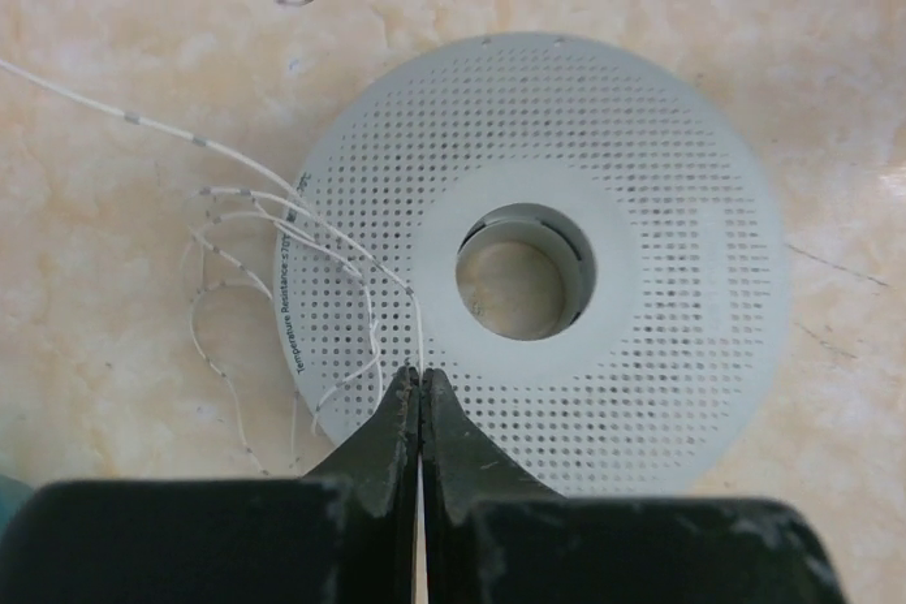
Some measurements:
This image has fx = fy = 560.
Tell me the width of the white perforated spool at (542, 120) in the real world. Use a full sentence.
The white perforated spool at (542, 120) has a width of 19.2cm.

